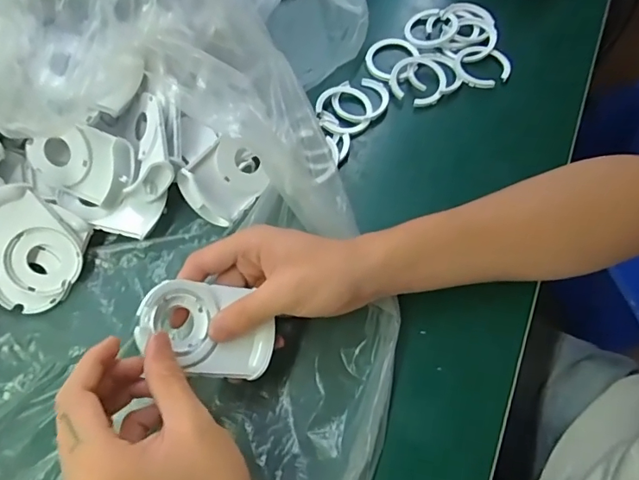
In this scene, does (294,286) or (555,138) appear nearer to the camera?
(294,286)

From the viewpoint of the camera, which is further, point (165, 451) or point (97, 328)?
point (97, 328)

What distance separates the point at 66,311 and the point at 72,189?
0.098 meters

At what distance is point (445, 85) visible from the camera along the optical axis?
448mm

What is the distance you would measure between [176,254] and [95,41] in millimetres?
164

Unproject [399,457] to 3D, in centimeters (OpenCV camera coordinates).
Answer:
(5.4, 14.6, 32.8)

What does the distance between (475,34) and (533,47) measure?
5.5 centimetres

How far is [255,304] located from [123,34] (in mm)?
222

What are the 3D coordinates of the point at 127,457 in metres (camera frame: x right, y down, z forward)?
(-0.091, 0.103, 0.232)

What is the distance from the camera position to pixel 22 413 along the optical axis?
13.56 inches

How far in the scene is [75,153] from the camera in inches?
15.12

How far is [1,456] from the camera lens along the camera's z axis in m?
0.332

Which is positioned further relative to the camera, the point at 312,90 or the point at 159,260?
the point at 312,90

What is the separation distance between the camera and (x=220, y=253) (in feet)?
1.027

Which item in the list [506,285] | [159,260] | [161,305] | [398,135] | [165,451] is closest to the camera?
[165,451]

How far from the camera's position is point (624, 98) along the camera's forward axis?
1.133 metres

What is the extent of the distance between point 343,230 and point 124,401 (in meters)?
0.191

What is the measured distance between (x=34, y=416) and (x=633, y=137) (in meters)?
1.380

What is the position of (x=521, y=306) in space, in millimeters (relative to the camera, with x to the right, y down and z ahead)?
(145, 47, 349)

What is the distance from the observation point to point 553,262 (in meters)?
0.336

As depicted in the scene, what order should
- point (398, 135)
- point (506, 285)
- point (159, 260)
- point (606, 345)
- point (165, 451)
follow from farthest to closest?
point (606, 345) → point (398, 135) → point (159, 260) → point (506, 285) → point (165, 451)

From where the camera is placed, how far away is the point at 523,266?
0.337m

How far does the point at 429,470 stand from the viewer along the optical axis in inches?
12.78
